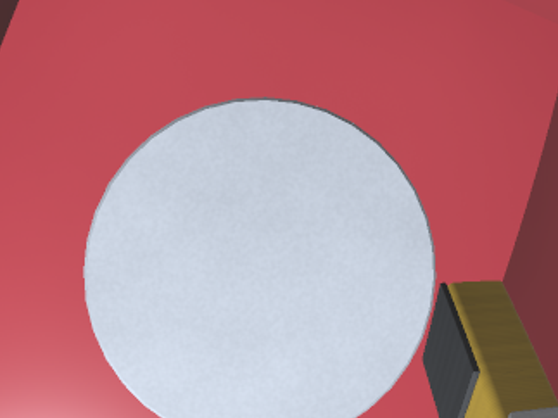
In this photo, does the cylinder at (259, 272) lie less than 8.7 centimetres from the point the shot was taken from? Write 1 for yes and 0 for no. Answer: 0
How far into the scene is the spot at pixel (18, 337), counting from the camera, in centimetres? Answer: 18.3 centimetres
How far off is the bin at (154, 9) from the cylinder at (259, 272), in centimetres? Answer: 10.4 centimetres
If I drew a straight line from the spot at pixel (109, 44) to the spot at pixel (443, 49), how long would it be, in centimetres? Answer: 9.3 centimetres
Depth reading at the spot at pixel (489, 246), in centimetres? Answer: 19.3 centimetres
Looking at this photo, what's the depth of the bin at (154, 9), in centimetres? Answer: 18.6 centimetres
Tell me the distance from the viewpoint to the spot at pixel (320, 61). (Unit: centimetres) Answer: 18.9 centimetres
